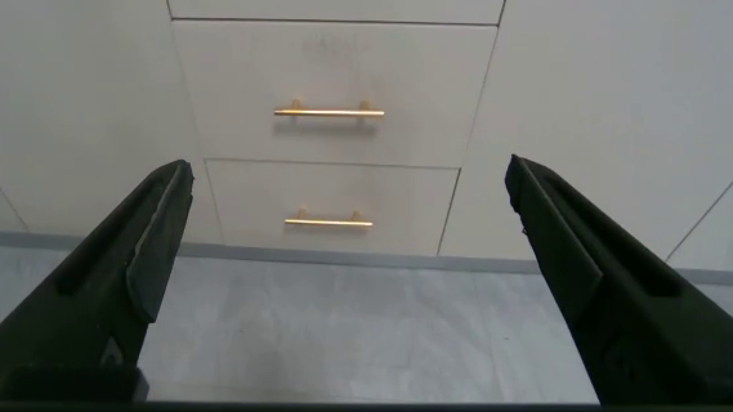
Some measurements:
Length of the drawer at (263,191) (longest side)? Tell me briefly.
Maybe 40.7 cm.
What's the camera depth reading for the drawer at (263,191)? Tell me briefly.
Close to 72.3 cm.
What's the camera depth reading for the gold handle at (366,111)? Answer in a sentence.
It's roughly 60.4 cm from the lens.
